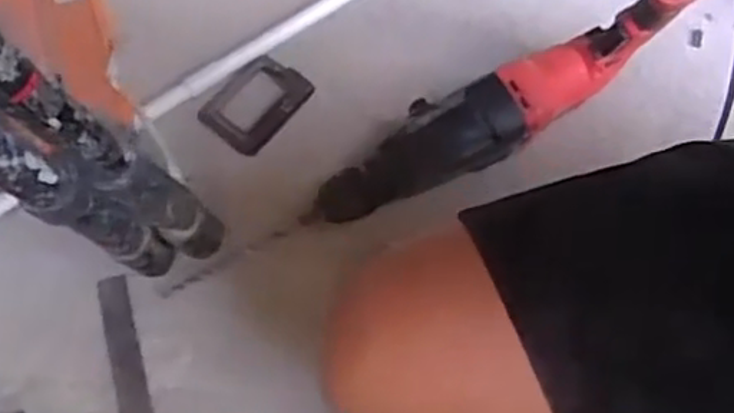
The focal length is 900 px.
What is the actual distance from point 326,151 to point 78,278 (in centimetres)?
27.3

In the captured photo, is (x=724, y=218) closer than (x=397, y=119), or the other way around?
(x=724, y=218)

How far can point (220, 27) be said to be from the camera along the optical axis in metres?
1.044

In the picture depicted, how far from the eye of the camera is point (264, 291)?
2.797ft

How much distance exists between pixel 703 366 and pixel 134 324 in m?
0.561

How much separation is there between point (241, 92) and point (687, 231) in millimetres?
576

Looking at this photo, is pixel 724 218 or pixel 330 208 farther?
pixel 330 208

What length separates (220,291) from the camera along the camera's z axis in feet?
2.797

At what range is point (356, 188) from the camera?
86.7cm

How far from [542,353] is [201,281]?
45.4cm

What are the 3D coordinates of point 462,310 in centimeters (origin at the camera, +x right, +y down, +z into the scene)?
(5.1, 5.5, 47.8)

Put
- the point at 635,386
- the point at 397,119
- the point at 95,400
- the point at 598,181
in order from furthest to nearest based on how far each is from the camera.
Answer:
the point at 397,119, the point at 95,400, the point at 598,181, the point at 635,386

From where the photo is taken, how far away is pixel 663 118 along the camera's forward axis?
919mm

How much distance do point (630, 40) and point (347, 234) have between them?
0.321m

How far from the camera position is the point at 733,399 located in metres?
0.455

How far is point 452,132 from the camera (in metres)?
0.850

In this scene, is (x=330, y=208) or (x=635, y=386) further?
(x=330, y=208)

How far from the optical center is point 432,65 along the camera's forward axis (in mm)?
960

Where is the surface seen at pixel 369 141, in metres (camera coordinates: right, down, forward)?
(0.003, -0.067, 0.930)

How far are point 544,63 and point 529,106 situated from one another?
4.3 centimetres

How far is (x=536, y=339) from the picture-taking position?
0.473m

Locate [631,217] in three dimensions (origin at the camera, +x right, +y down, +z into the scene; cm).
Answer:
(15.2, 0.6, 51.1)

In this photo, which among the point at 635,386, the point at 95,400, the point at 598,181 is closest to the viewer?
the point at 635,386
